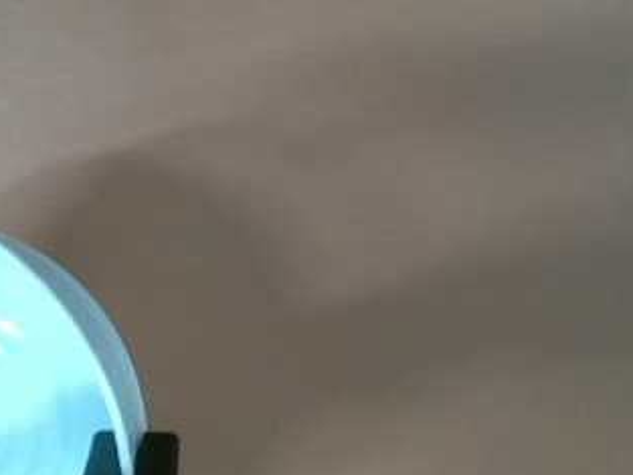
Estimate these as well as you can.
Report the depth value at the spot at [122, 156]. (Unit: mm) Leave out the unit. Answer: 240
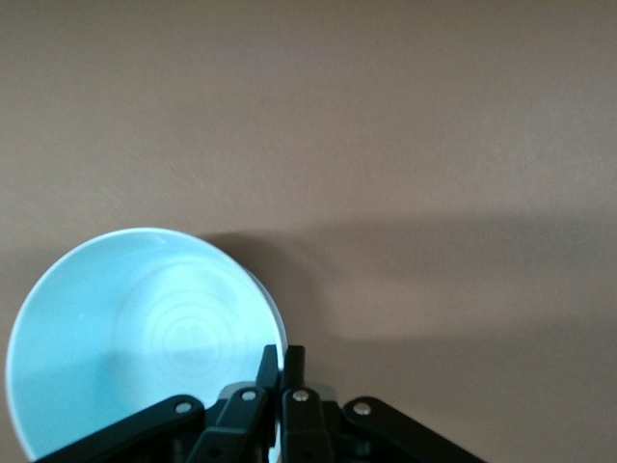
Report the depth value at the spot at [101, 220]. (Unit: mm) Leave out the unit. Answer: 190
